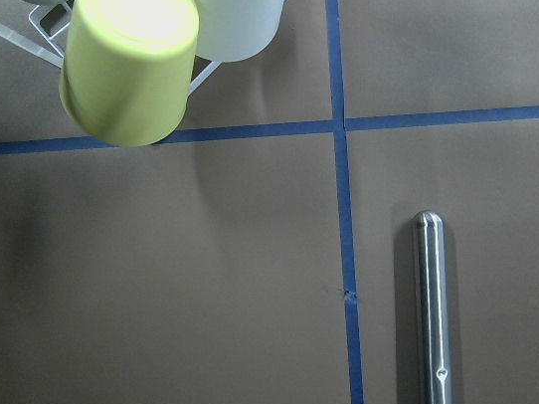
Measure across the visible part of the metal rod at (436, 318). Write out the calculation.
Physical size ≈ 1.9 cm
Edges: (421, 319), (447, 318)
Size in pixels = √((447 - 421)² + (319 - 318)²) = 26 px
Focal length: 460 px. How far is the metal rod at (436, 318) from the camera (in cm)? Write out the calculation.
Depth = focal length · physical size / size in pixels = 460 · 1.9 / 26 = 33.6 cm
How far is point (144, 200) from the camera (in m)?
0.367
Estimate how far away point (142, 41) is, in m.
0.211
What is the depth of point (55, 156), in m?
0.369
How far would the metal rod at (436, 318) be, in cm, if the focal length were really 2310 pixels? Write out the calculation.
Depth = focal length · physical size / size in pixels = 2310 · 1.9 / 26 = 168.8 cm
